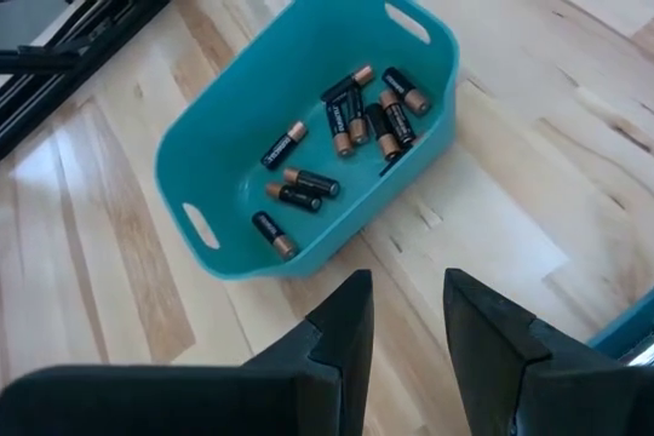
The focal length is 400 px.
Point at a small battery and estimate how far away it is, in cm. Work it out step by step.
Pixel: (294, 135)
Edge pixels: (265, 166), (303, 124)
Apparent size = √((303 − 265)² + (166 − 124)²) = 57 px
Physical size ≈ 4.8 cm
Depth = focal length × physical size ÷ apparent size = 400 × 4.8 ÷ 57 = 33.7 cm
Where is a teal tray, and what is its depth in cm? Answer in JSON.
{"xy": [327, 38], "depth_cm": 30.6}
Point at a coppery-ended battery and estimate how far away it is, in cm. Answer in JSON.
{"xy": [396, 80], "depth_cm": 30.7}
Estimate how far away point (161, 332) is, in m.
0.337
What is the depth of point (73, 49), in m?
0.483
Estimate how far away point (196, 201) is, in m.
0.295
